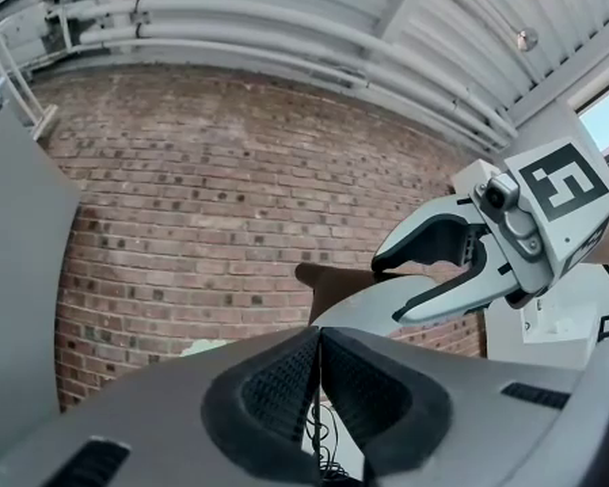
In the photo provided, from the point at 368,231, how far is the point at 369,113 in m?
0.950

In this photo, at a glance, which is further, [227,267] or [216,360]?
[227,267]

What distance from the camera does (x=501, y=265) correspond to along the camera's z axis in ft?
0.380

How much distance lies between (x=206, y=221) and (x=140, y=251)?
28.2 cm

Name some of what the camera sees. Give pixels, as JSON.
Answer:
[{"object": "shade", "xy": [335, 285]}]

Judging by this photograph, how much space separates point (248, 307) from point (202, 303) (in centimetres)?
16.7

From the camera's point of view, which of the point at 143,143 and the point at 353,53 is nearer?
the point at 143,143

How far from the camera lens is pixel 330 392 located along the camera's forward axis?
10.0 cm

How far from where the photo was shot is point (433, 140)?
1441 millimetres

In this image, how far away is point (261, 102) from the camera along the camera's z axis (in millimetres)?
1016

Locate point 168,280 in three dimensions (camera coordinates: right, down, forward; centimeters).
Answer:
(-49.5, 14.0, 67.7)

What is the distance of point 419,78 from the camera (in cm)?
109.3

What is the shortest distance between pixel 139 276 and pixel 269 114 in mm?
1001

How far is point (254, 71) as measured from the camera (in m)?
1.084

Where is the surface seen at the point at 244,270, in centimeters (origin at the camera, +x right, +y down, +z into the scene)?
(-22.7, 10.4, 76.5)

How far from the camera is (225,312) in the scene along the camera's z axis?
0.707m

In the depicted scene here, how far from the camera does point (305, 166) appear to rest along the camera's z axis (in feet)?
3.196

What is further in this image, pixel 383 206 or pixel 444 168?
pixel 444 168
